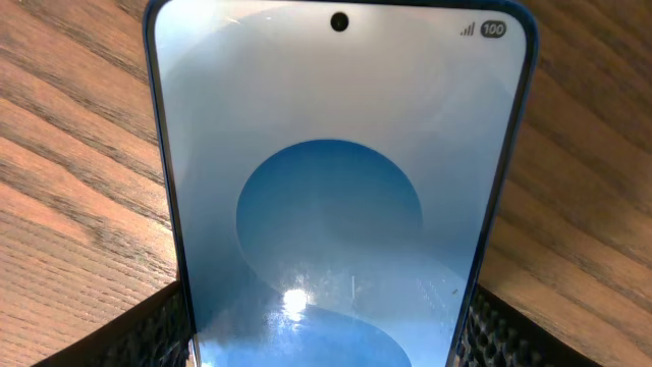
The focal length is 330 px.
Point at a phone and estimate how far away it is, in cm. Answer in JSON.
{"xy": [338, 105], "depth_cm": 6.6}
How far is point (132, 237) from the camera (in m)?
0.089
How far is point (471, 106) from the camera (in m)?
0.065
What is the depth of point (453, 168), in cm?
7.0
